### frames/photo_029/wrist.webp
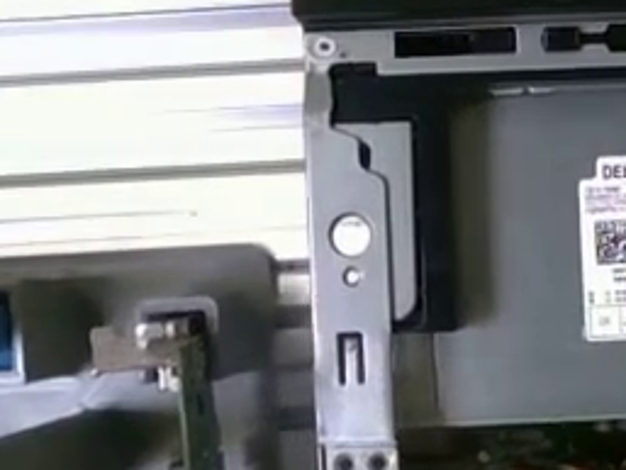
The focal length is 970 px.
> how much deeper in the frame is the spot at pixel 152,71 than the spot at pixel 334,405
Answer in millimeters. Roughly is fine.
192mm
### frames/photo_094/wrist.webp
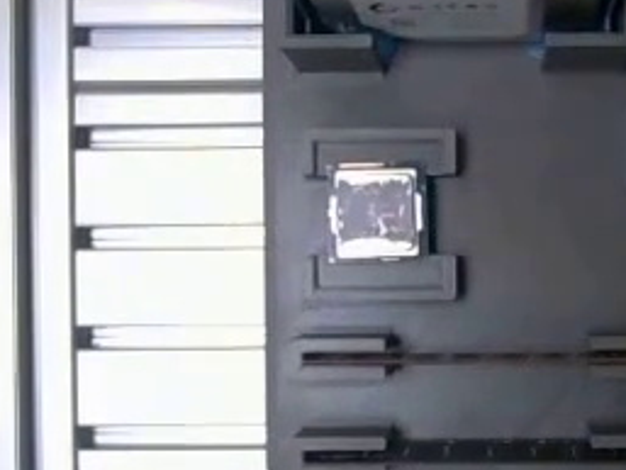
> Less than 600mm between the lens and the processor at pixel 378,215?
yes
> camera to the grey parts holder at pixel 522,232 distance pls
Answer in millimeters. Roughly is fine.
362mm
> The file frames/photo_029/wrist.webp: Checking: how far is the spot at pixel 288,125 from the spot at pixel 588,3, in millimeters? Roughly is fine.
195mm
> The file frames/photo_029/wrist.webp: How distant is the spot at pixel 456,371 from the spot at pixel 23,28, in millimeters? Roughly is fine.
265mm
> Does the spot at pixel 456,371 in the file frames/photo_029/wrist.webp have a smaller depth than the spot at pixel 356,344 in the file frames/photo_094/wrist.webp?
yes
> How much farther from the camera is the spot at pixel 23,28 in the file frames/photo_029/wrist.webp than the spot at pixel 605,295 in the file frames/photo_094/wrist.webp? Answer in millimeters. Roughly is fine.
56mm
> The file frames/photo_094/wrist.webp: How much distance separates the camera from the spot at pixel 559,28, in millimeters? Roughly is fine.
344mm
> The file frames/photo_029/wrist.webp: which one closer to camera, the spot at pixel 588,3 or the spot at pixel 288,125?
the spot at pixel 588,3
